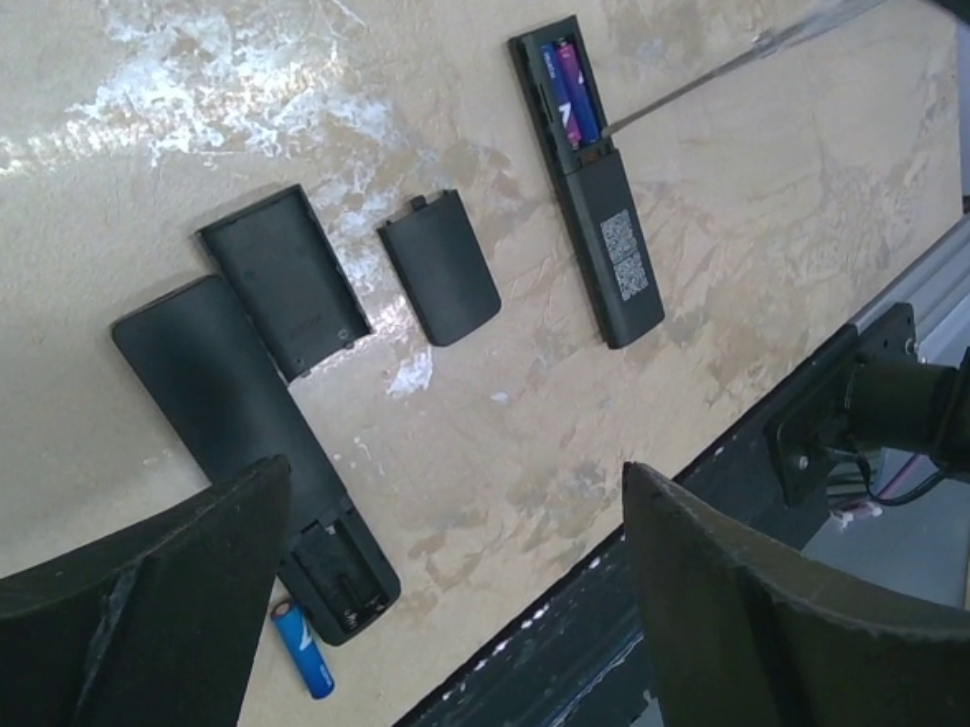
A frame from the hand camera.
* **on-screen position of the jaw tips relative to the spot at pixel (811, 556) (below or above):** above
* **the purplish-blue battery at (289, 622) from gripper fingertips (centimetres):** 14
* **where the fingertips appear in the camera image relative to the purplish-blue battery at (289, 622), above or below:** above
